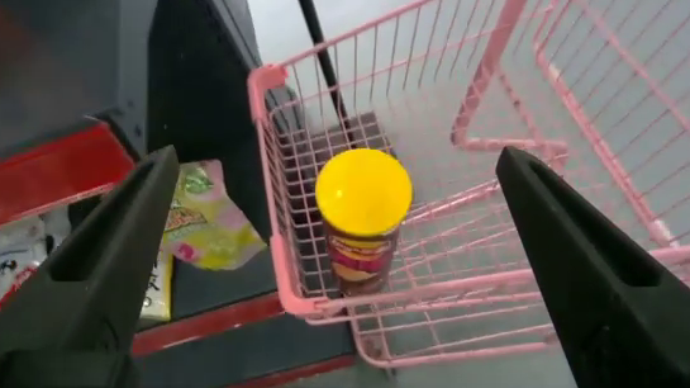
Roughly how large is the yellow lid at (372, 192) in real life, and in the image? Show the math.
Physical span: about 6.9 cm
Edges: (315, 192), (412, 192)
Span in pixels = 412 - 315 = 97 px
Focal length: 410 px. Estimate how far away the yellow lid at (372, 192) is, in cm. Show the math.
Distance from the camera = focal length * physical span / span in pixels = 410 * 6.9 / 97 = 29.2 cm
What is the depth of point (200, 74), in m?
0.615
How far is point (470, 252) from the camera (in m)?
1.023
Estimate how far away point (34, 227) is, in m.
0.705
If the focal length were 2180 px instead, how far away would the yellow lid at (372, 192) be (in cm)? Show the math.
Distance from the camera = focal length * physical span / span in pixels = 2180 * 6.9 / 97 = 155.1 cm
